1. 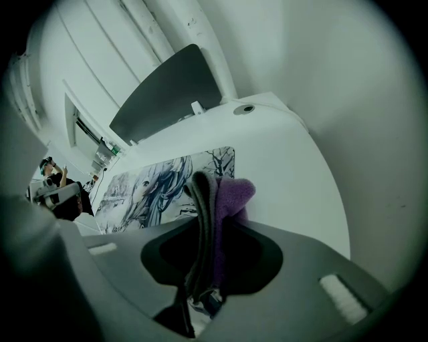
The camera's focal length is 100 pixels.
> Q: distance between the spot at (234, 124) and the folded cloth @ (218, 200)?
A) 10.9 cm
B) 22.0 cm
B
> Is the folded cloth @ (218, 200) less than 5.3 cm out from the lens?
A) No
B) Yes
A
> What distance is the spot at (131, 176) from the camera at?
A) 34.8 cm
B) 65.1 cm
A
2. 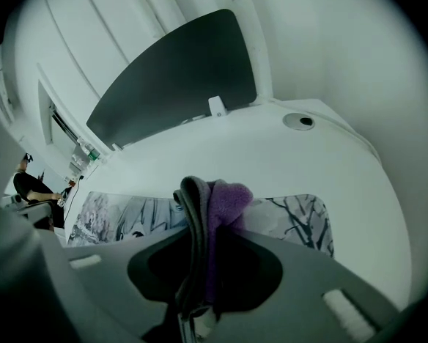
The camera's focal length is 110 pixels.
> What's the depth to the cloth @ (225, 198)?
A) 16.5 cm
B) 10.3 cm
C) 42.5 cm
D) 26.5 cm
B
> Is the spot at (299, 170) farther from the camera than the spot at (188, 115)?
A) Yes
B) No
B
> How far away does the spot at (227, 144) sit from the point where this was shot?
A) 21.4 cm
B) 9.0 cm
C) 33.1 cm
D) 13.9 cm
A
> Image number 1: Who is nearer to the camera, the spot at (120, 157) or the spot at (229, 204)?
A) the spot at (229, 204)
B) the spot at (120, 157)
A
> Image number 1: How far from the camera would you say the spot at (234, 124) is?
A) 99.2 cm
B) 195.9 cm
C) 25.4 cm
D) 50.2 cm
C
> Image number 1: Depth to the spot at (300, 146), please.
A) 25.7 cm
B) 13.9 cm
B
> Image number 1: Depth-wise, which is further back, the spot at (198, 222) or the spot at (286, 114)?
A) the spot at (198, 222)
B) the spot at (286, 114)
B
